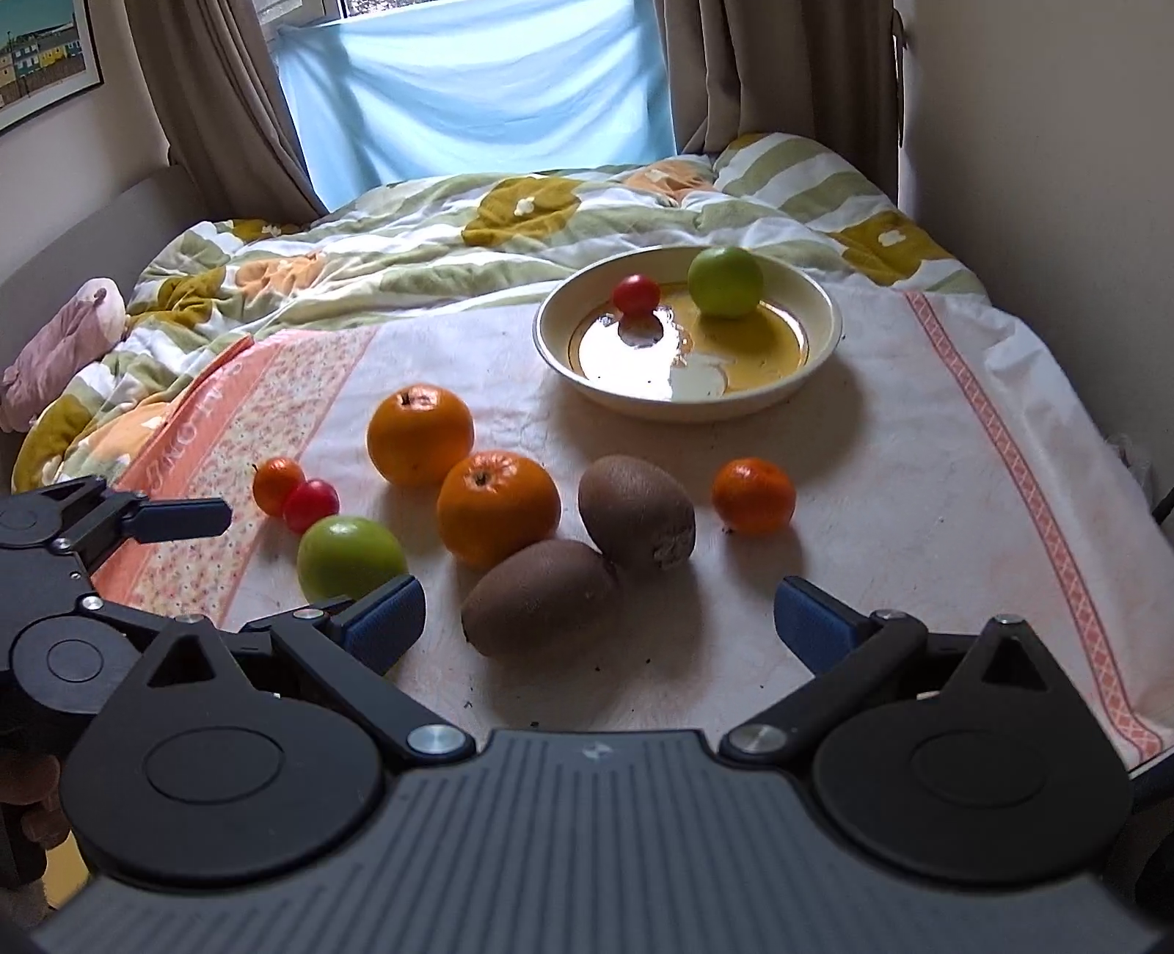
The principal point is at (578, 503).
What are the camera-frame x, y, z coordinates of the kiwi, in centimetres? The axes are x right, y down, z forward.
(-2.0, 5.9, 20.1)

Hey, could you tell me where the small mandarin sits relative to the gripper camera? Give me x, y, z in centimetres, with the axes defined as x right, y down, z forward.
(7.0, 1.9, 23.2)

